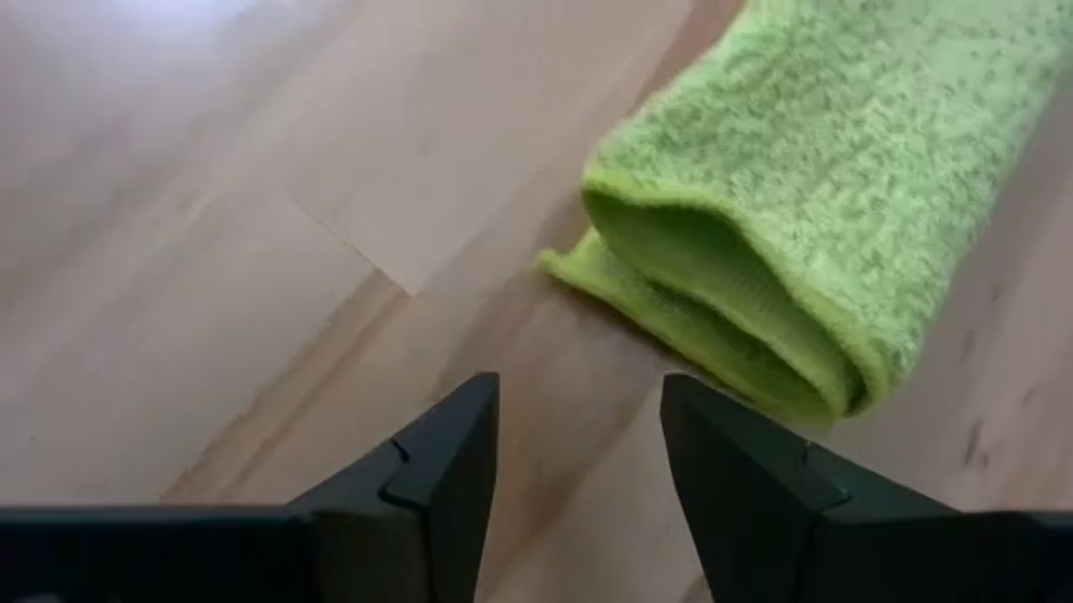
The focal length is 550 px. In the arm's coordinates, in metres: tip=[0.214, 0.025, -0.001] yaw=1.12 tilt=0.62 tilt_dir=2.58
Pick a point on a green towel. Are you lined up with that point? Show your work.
Green towel: pixel (792, 186)
Going straight down, the gripper lands at: (579, 408)
Gap right in the picture: about 0.042 m
Gap up in the picture: about 0.044 m
Picture right, in the arm's axes = (cos(yaw), sin(yaw)) = (cos(1.12), sin(1.12)) = (0.436, 0.900)
Picture up, in the arm's axes = (-sin(yaw), cos(yaw)) = (-0.900, 0.436)
Move = gap right * picture right + gap up * picture up = 0.042 * (0.436, 0.900) + 0.044 * (-0.900, 0.436) = (-0.021, 0.057) m
Target = tip + move = (0.214, 0.025) + (-0.021, 0.057) = (0.193, 0.082) m
Length of the move = sqrt((-0.021)^2 + 0.057^2) = 0.061 m
Lined up (within 0.02 m)? 0.061 >= 0.02, so no
